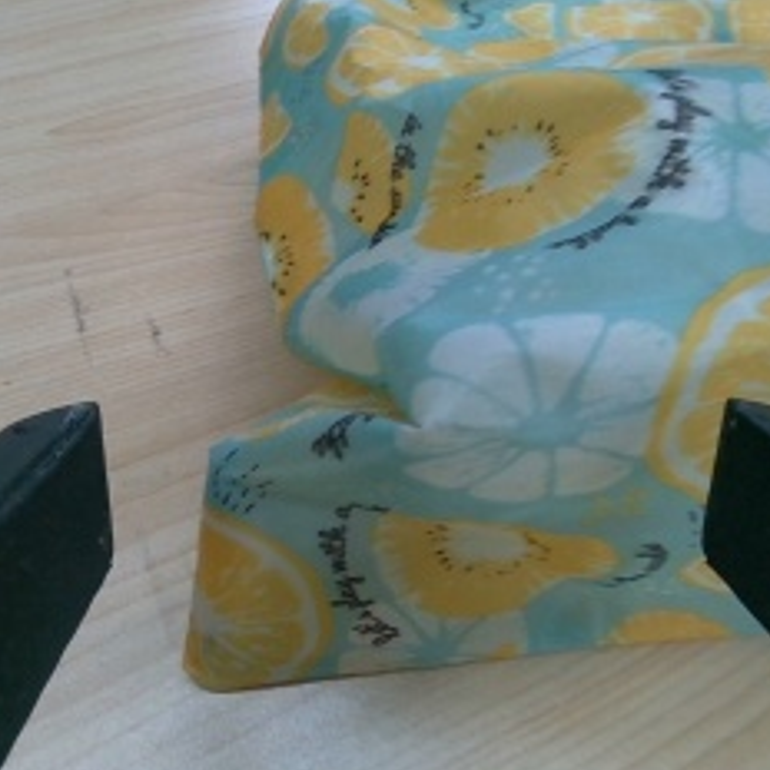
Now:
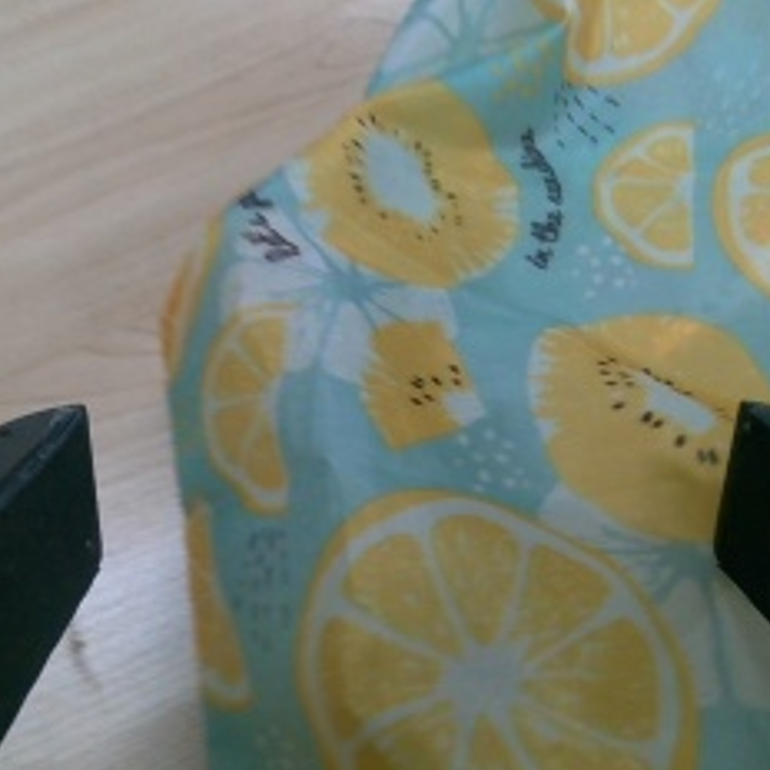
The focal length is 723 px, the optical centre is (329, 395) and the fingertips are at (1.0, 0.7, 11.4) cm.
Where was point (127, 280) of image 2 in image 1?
[212, 158]
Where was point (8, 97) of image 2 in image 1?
[140, 76]
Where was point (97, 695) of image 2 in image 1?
[169, 357]
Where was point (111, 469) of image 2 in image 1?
[190, 246]
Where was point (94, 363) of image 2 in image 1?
[184, 196]
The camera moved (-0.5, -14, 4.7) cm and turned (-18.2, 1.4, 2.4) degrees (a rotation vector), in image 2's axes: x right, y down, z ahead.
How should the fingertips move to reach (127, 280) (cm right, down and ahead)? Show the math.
Same point in image 1: (212, 158)
Lens distortion: small
Corrected for the turn = (212, 158) rotated by (18.2, -1.4, -2.4) degrees = (154, -132)
Shift in y = -132 - 280 = -412 px
Pixels from centre = -132 - 395 = -527 px
Depth = (focal length * move down - pixels from centre * move ahead) / shift = (723 * (-14) - (-527) * 4.7) / (-412) = (-10122 - (-2476.9)) / (-412) = -7645.1 / (-412) = 18.6 cm
Right of the camera = (x - centre x) * depth / focal length = (127 - 329) * 18.6 / 723 = -5.2 cm
Down from the camera = (y - centre y) * depth / focal length = (280 - 395) * 18.6 / 723 = -3.0 cm
From the fingertips = (right, down, depth) - fingertips = (-5.2, -3.0, 18.6) - (1.0, 0.7, 11.4) = (-6.2, -3.7, 7.2) cm
Is that point where the fingertips would close? no
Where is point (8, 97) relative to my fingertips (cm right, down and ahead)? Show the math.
Same point in image 1: (140, 76)
Lens distortion: small
Corrected for the turn = (140, 76) rotated by (18.2, -1.4, -2.4) degrees = (53, -249)
Shift in y = -249 - 97 = -346 px
Pixels from centre = -249 - 395 = -644 px
Depth = (focal length * move down - pixels from centre * move ahead) / shift = (723 * (-14) - (-644) * 4.7) / (-346) = (-10122 - (-3026.8)) / (-346) = -7095.2 / (-346) = 20.5 cm
Right of the camera = (x - centre x) * depth / focal length = (8 - 329) * 20.5 / 723 = -9.1 cm
Down from the camera = (y - centre y) * depth / focal length = (97 - 395) * 20.5 / 723 = -8.4 cm
From the fingertips = (right, down, depth) - fingertips = (-9.1, -8.4, 20.5) - (1.0, 0.7, 11.4) = (-10.1, -9.1, 9.1) cm
Is that point where the fingertips would close? no
